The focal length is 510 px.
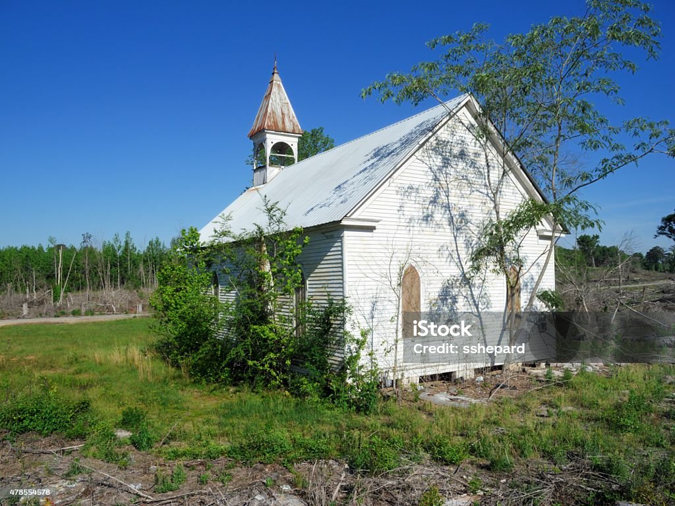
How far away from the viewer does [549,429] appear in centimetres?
887

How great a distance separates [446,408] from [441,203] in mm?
5935

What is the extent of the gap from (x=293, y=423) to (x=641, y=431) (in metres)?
6.09

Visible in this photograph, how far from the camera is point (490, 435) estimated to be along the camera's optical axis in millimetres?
8508

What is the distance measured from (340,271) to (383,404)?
3.38 metres

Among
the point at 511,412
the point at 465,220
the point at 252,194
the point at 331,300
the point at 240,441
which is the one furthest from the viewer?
the point at 252,194

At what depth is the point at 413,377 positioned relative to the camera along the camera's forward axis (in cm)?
1345

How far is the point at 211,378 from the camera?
45.3 feet

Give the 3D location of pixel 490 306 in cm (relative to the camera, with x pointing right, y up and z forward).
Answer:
(454, -159, 1512)

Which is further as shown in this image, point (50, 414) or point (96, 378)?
point (96, 378)

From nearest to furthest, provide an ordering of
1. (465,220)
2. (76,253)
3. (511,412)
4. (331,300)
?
(511,412)
(331,300)
(465,220)
(76,253)

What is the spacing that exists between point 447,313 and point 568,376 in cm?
345

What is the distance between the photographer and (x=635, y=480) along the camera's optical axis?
20.5 feet

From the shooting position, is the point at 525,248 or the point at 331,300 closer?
the point at 331,300

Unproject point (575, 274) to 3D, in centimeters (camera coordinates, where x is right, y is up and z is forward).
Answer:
(949, -86, 2038)

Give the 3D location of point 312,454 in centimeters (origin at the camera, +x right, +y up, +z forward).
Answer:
(-37, -306, 773)

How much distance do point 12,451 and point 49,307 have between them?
129 ft

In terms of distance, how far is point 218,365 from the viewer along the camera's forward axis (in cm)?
1415

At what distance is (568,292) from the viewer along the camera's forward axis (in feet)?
63.1

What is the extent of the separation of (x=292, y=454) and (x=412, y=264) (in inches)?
282

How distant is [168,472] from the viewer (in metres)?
7.23

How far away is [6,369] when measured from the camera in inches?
612
